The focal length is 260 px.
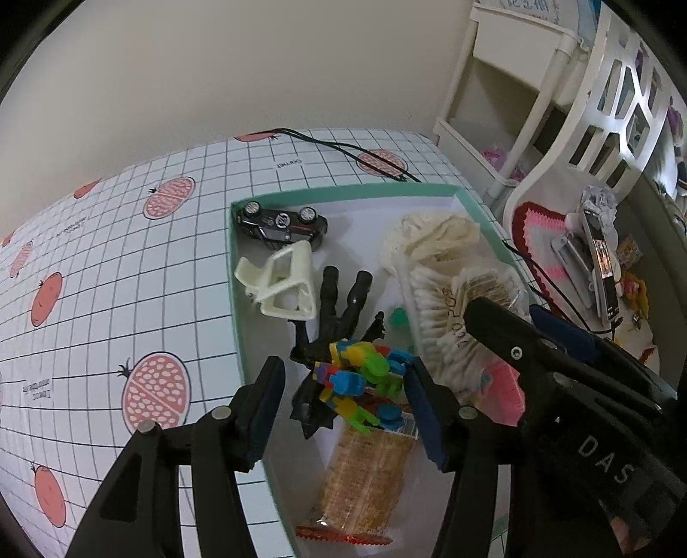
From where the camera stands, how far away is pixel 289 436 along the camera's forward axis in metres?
0.14

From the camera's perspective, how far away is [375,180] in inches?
10.88

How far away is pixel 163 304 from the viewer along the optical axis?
17.5 cm

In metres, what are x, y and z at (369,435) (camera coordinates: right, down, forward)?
(0.014, 0.074, 0.125)

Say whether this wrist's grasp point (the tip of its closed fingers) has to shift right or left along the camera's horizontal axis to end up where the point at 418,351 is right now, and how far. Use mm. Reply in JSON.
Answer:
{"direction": "right", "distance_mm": 43}

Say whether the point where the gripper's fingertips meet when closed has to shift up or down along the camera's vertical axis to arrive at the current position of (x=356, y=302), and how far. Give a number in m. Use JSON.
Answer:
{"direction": "up", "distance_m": 0.030}

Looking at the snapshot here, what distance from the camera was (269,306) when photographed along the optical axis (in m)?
0.15

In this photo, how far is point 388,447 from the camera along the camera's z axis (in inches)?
4.84

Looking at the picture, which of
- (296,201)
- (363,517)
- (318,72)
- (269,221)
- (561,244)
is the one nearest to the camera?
(363,517)

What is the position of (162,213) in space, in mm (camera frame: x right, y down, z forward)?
(-189, -86, 220)

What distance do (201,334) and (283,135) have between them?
286 mm

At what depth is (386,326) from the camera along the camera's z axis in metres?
0.18

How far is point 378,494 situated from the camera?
11.1 cm

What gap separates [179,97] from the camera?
261 mm

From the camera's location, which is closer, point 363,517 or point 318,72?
point 363,517

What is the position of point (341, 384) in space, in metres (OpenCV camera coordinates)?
(0.000, 0.034, 0.095)

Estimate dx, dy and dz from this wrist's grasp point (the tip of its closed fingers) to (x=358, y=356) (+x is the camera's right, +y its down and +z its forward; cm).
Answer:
(0.7, -1.0, -2.4)

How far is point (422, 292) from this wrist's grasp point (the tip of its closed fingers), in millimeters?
63

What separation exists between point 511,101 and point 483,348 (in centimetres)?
61.2

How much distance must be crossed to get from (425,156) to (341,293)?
0.871ft

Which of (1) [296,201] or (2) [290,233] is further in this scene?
(1) [296,201]

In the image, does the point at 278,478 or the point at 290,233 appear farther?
the point at 290,233

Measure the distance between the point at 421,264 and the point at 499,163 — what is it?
0.43 m

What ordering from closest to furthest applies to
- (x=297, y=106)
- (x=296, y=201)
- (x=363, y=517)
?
(x=363, y=517) < (x=296, y=201) < (x=297, y=106)

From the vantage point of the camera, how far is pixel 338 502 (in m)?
0.11

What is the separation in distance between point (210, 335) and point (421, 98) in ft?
1.66

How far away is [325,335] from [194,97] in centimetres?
41.5
